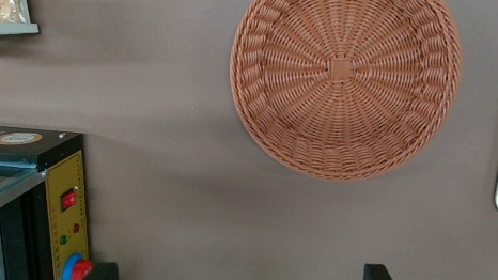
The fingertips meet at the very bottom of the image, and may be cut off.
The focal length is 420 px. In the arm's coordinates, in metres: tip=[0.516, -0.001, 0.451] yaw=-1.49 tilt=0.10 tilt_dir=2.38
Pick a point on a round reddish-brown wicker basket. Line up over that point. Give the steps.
Round reddish-brown wicker basket: at (344, 67)
Spot straight below the gripper: (288, 102)
Offset right in the picture ~ 0.077 m
Offset up in the picture ~ 0.048 m
Picture right, in the arm's axes = (cos(yaw), sin(yaw)) = (cos(-1.49), sin(-1.49)) = (0.081, -0.997)
Picture up, in the arm's axes = (-sin(yaw), cos(yaw)) = (0.997, 0.081)
Move = offset right * picture right + offset up * picture up = 0.077 * (0.081, -0.997) + 0.048 * (0.997, 0.081) = (0.054, -0.073) m
Goal = tip + move = (0.516, -0.001) + (0.054, -0.073) = (0.570, -0.074) m
Distance to move = sqrt(0.054**2 + (-0.073)**2) = 0.091 m
Already lined up (within 0.02 m)? 0.091 >= 0.02, so no
